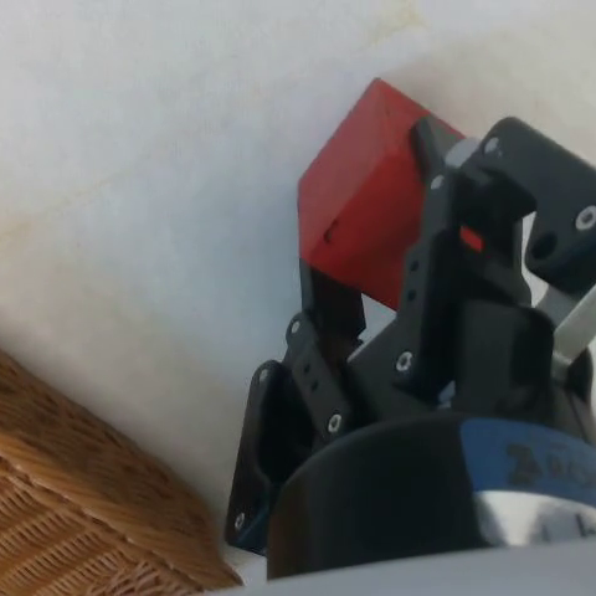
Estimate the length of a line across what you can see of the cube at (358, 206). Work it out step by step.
Physical size: about 6.8 cm
Edge pixels: (337, 280), (394, 88)
Size in the image = sqrt((394 - 337)^2 + (280 - 88)^2) = 200 px
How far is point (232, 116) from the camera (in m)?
0.268
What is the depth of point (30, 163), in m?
0.280
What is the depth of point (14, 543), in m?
0.415
